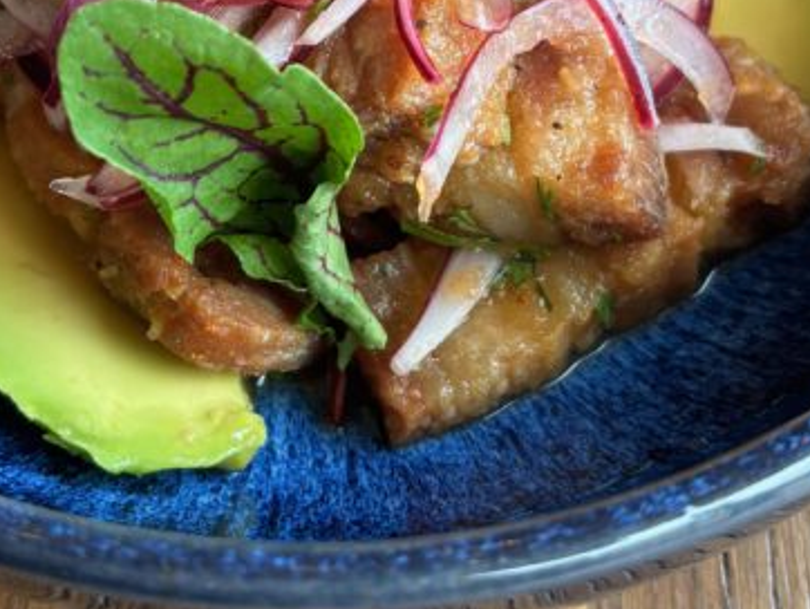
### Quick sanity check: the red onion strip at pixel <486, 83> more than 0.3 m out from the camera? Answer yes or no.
no

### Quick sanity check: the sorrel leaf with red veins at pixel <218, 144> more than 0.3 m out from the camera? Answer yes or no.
no

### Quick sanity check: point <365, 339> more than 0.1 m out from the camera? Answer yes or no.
yes

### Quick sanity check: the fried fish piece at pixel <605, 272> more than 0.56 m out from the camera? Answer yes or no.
no

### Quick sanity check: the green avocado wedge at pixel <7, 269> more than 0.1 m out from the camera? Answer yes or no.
yes

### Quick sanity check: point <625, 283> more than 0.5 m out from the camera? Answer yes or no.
no

